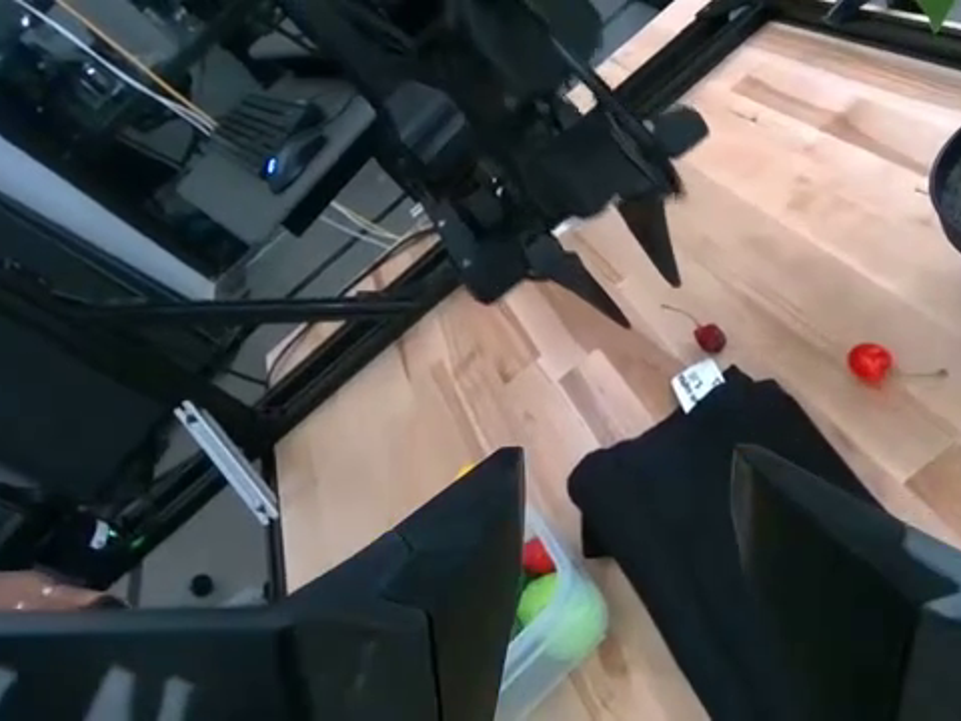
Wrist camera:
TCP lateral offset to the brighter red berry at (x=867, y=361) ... right 169 mm
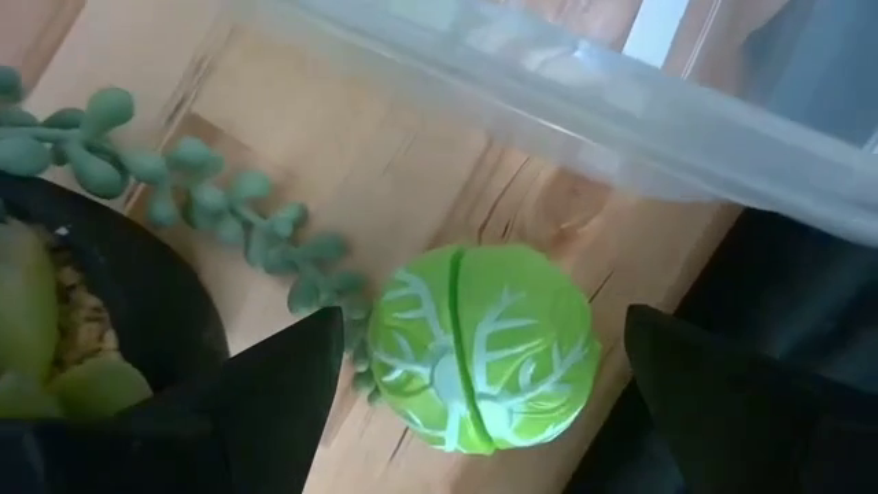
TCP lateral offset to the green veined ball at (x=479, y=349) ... left 4 mm
